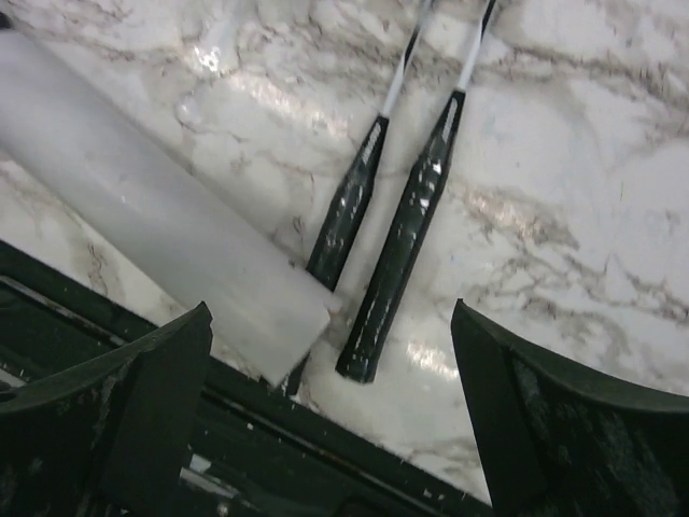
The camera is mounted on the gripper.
From the camera's viewpoint, is pixel column 525, row 128 closer in than pixel column 353, row 485? yes
I'm trying to figure out if pixel column 276, row 179 or pixel column 83, row 488 is closer to the camera. Which? Tell me briefly. pixel column 83, row 488
Is pixel column 397, row 415 less than 560 mm out from the lens? yes
what depth is pixel column 242, row 429 at
Tell me briefly. Looks like 339 mm.
If I drew a straight line from pixel column 154, row 323 to pixel column 83, row 488, how long would it be? Tell me briefly. Close to 273 mm.
Camera-to-pixel column 154, row 323 range? Tell me briefly. Depth: 330 mm.
